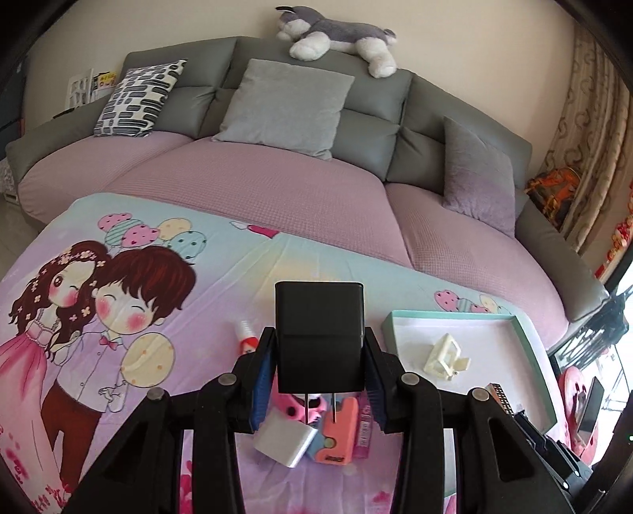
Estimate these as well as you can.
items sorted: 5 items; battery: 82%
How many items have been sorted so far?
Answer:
5 items
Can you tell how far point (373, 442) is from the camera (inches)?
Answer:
7.6
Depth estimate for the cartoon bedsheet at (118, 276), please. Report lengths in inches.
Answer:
9.4
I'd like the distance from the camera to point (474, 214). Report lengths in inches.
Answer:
28.8
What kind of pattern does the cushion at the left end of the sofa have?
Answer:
It has a black and white pattern of rows of repeated shapes.
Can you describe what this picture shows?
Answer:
A black gripper reaches over a table with a cartoon-printed cover and a few small items on it, with a grey and pink sofa behind.
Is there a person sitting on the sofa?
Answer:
No, nobody is.
